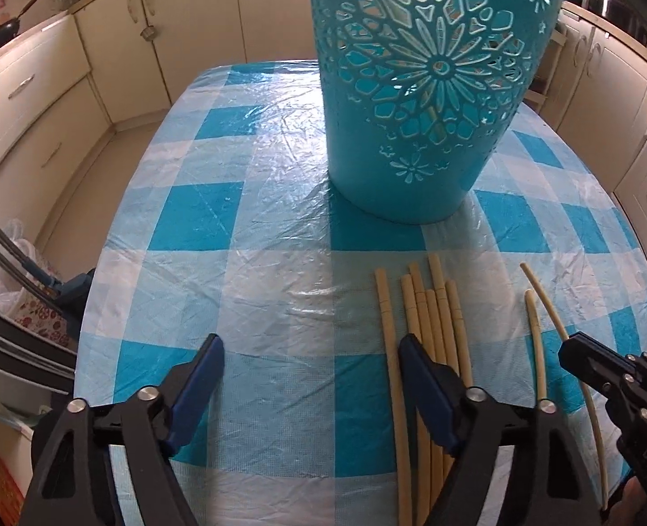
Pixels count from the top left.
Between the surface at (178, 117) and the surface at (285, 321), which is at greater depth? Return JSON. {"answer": "surface at (178, 117)"}
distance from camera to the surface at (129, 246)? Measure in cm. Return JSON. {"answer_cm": 14.5}
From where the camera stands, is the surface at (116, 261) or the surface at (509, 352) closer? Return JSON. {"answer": "surface at (509, 352)"}
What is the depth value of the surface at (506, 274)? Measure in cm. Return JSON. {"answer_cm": 14.4}
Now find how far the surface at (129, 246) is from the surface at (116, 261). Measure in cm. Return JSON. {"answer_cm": 1.3}
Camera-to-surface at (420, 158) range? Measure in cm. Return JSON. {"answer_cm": 11.5}
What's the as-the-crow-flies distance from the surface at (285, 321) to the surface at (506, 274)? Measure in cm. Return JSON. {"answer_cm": 13.5}
